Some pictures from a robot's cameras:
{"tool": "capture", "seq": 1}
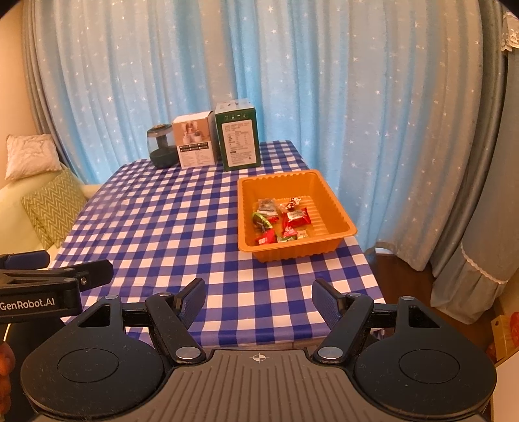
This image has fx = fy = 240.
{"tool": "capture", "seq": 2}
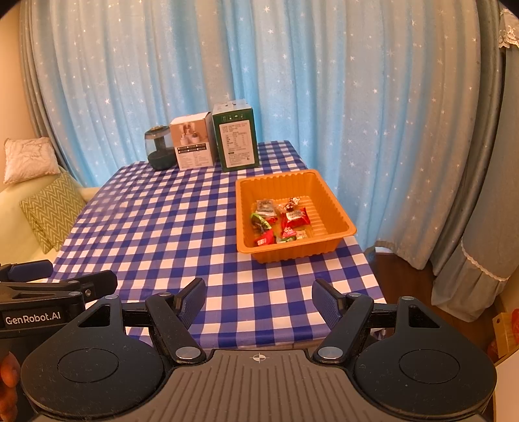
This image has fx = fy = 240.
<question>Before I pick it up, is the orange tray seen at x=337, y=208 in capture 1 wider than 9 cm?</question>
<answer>Yes</answer>
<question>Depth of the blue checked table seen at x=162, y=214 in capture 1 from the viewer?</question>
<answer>Its depth is about 63.8 cm.</answer>
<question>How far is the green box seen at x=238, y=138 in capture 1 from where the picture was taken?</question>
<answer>73.7 cm.</answer>
